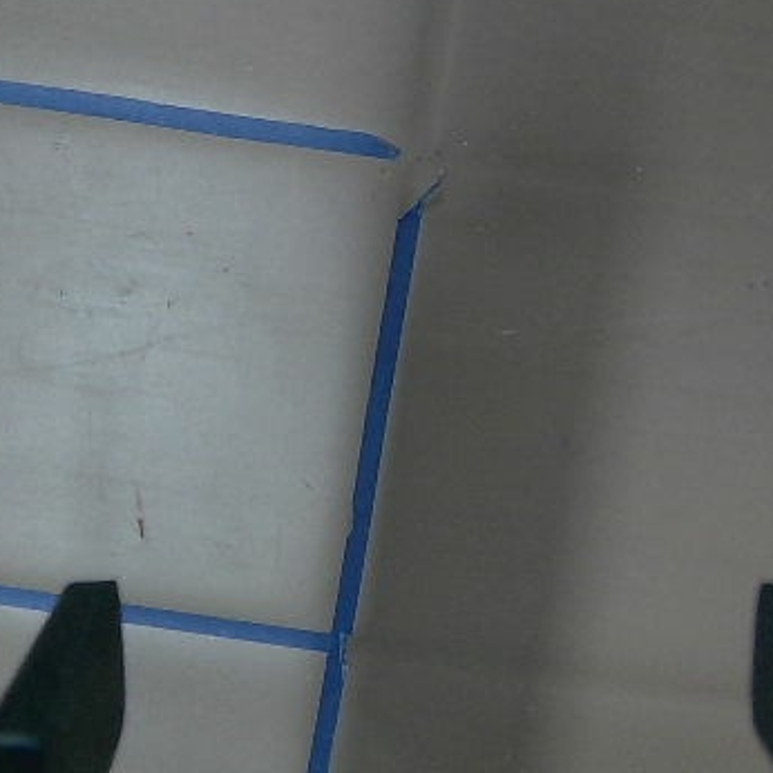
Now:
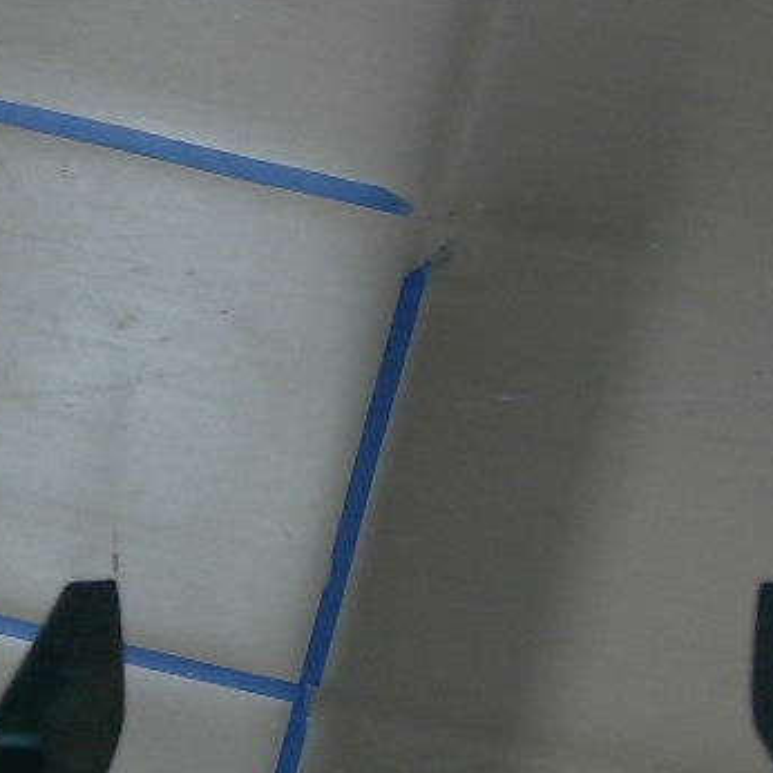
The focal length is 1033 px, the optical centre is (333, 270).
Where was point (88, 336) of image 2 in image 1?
[94, 305]
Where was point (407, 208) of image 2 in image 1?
[395, 152]
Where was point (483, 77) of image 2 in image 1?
[460, 16]
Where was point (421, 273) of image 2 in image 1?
[414, 214]
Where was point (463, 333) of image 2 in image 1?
[462, 271]
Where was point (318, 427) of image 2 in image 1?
[327, 376]
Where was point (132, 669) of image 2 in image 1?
[165, 631]
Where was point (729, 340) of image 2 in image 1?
[722, 256]
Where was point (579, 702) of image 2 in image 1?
[606, 625]
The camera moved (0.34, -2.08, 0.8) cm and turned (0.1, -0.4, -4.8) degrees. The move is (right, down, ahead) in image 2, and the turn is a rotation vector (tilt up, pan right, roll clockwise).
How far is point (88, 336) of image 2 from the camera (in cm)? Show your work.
Same point in image 1: (94, 305)
Lens distortion: small
With the camera's turn undone = (94, 305) rotated by (-0.1, 0.4, 4.8) degrees = (99, 287)
Shift in y = 287 - 336 = -49 px
Pixels from centre = 287 - 270 = 17 px
Depth = (focal length * move down - pixels from centre * move ahead) / shift = (1033 * (-2.08) - 17 * 0.8) / (-49) = (-2148.64 - 13.6) / (-49) = -2162.24 / (-49) = 44.1 cm
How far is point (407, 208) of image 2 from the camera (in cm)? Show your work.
Same point in image 1: (395, 152)
Lens distortion: small
With the camera's turn undone = (395, 152) rotated by (-0.1, 0.4, 4.8) degrees = (412, 160)
Shift in y = 160 - 208 = -48 px
Pixels from centre = 160 - 270 = -110 px
Depth = (focal length * move down - pixels from centre * move ahead) / shift = (1033 * (-2.08) - (-110) * 0.8) / (-48) = (-2148.64 - (-88)) / (-48) = -2060.64 / (-48) = 42.9 cm
